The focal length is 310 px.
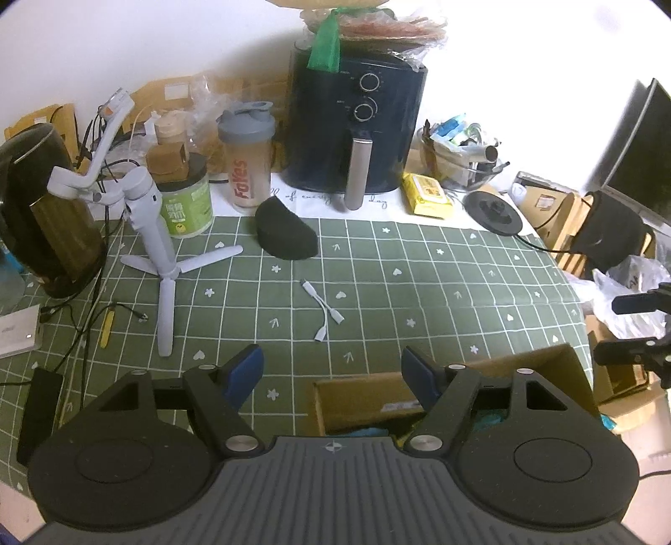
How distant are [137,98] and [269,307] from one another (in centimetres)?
77.6

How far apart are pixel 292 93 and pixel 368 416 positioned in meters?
0.51

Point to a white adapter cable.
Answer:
(337, 316)

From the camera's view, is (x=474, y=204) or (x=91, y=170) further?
(x=474, y=204)

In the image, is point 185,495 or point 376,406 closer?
point 185,495

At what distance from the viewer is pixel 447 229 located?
1.942 feet

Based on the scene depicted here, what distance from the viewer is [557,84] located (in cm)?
66.6

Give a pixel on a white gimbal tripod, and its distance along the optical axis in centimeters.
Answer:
(154, 234), 33.6 centimeters

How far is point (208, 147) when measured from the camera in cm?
56.2

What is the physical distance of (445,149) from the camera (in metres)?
0.56

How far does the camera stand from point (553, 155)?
2.893 feet

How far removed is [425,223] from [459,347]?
268mm

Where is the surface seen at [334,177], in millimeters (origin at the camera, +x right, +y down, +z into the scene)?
(2, -193, 570)

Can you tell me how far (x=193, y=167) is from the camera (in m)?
0.43

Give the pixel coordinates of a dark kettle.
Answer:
(42, 218)

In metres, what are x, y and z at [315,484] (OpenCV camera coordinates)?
(-0.003, 0.038, 0.049)

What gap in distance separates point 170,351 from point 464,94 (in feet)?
3.18

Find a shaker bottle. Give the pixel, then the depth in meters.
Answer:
[248, 164], 0.459 meters

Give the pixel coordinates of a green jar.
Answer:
(186, 206)

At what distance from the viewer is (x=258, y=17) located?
57.6 cm

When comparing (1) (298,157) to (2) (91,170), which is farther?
(1) (298,157)

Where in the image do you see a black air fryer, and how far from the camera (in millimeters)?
(357, 125), 480 millimeters

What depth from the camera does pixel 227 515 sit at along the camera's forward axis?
39 millimetres
